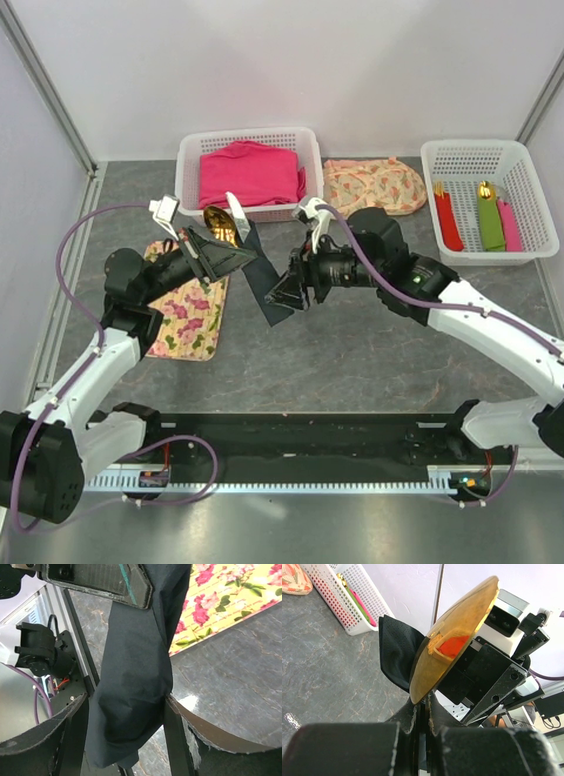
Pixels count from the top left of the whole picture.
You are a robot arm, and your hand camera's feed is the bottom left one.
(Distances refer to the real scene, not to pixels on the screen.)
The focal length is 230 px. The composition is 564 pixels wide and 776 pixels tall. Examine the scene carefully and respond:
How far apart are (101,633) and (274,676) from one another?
1.168 ft

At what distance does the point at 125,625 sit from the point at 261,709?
304 mm

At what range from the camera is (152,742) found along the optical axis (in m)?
0.402

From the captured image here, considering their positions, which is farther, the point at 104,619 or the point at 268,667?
the point at 104,619

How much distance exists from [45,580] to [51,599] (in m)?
0.547

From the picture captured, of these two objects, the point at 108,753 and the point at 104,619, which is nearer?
the point at 108,753

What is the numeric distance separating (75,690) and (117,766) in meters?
0.185

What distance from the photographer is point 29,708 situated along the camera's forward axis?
54.5 centimetres

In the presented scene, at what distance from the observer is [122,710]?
14.1 cm

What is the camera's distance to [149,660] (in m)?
0.130

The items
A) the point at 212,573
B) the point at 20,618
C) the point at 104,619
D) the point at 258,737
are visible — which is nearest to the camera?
the point at 258,737

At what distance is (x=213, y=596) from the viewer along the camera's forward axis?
433 millimetres

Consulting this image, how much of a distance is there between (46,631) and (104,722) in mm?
339

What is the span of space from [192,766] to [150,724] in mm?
70

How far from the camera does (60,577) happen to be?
5.97 inches

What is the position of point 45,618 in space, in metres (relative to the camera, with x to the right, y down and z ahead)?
(-0.271, -0.145, 0.622)

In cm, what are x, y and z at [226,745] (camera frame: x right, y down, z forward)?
(2.7, 2.4, 7.2)

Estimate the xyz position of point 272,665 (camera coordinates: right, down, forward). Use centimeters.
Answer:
(20.5, -0.7, 36.3)

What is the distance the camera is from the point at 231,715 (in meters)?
0.365

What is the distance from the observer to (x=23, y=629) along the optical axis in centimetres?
40.2

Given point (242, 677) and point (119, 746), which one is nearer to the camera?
point (119, 746)

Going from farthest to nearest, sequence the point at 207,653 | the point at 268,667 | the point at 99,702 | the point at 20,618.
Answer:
the point at 20,618
the point at 207,653
the point at 268,667
the point at 99,702

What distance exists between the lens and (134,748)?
158 mm
